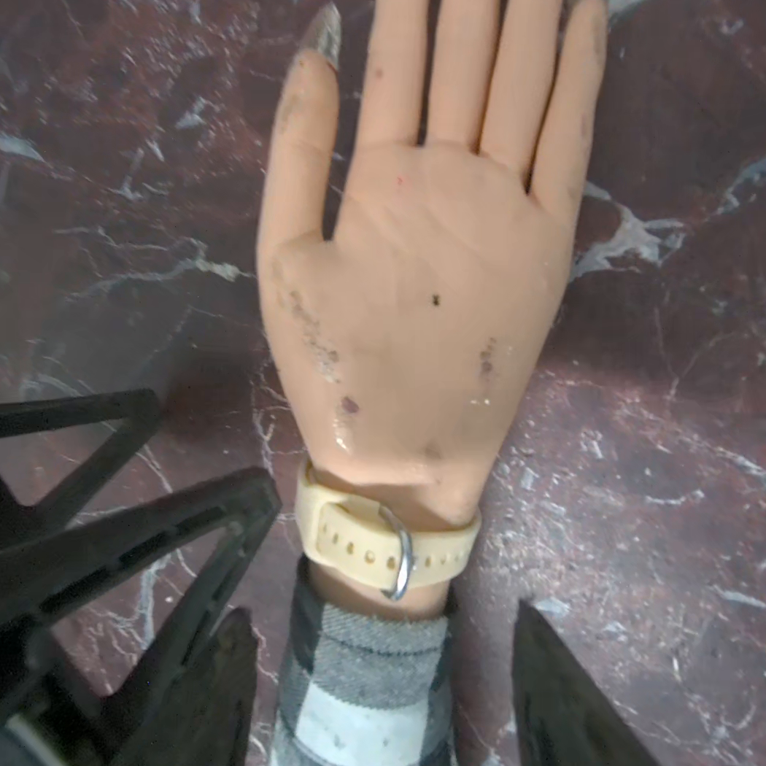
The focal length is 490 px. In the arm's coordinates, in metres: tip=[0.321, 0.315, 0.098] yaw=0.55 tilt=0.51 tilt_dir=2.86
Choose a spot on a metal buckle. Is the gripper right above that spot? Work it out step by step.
Metal buckle: pixel (408, 555)
Where the gripper would land: (442, 529)
Offset right in the picture ≈ -0.008 m
Offset up in the picture ≈ -0.005 m
Picture right, in the arm's axes = (cos(yaw), sin(yaw)) = (cos(0.55), sin(0.55)) = (0.853, 0.523)
Picture up, in the arm's axes = (-sin(yaw), cos(yaw)) = (-0.523, 0.853)
Move = offset right × picture right + offset up × picture up = -0.008 × (0.853, 0.523) + (-0.005) × (-0.523, 0.853) = (-0.004, -0.008) m
Target = tip + move = (0.321, 0.315) + (-0.004, -0.008) = (0.317, 0.307) m
Length of the move = √((-0.004)² + (-0.008)²) = 0.009 m
Lined up (within 0.02 m)? 0.009 < 0.02, so yes
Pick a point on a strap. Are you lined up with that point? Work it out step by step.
Strap: pixel (350, 540)
Where the gripper would land: (442, 529)
Offset right in the picture ≈ -0.024 m
Offset up in the picture ≈ -0.002 m
Picture right, in the arm's axes = (cos(yaw), sin(yaw)) = (cos(0.55), sin(0.55)) = (0.853, 0.523)
Picture up, in the arm's axes = (-sin(yaw), cos(yaw)) = (-0.523, 0.853)
Move = offset right × picture right + offset up × picture up = -0.024 × (0.853, 0.523) + (-0.002) × (-0.523, 0.853) = (-0.019, -0.014) m
Target = tip + move = (0.321, 0.315) + (-0.019, -0.014) = (0.302, 0.301) m
Length of the move = √((-0.019)² + (-0.014)²) = 0.024 m
Lined up (within 0.02 m)? 0.024 ≥ 0.02, so no
